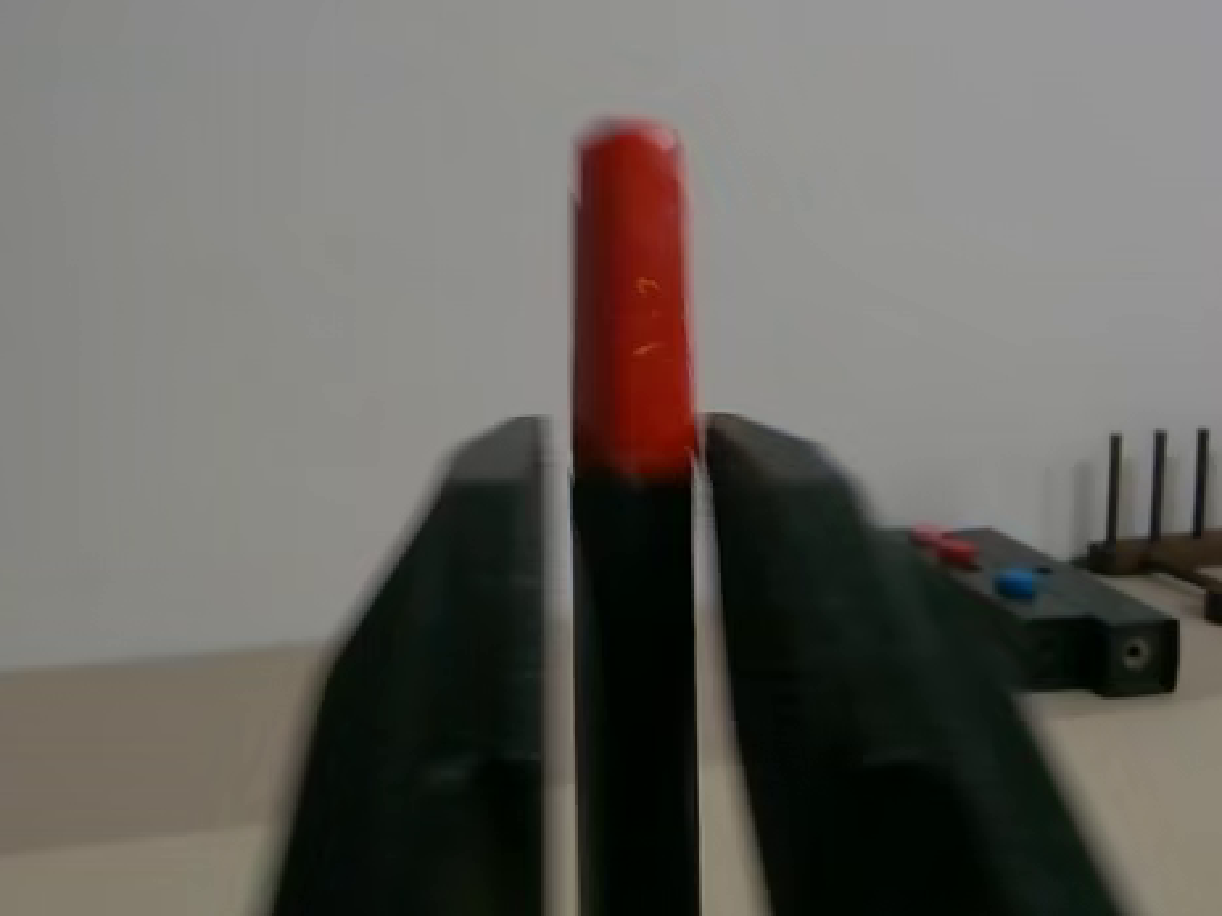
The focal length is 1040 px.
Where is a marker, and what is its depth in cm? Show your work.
Position in the image: (634, 405)
Edge pixels: (576, 548), (690, 547)
Size in pixels = √((690 − 576)² + (548 − 547)²) = 114 px
Physical size ≈ 1.0 cm
Depth = focal length × physical size / size in pixels = 1040 × 1.0 / 114 = 9.1 cm
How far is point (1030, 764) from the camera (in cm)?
6.1
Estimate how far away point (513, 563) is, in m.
0.078
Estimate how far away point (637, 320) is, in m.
0.097
